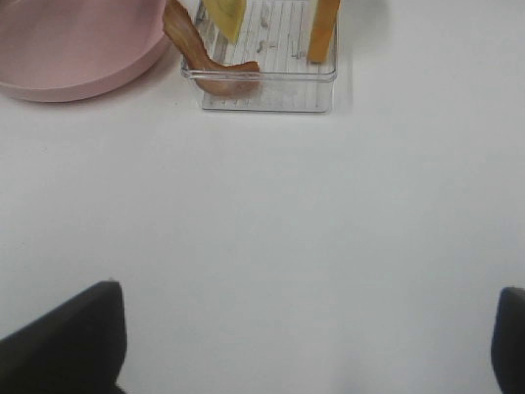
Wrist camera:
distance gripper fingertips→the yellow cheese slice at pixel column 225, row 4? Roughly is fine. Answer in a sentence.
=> The yellow cheese slice at pixel column 225, row 4 sits 447 mm from the gripper's fingertips.
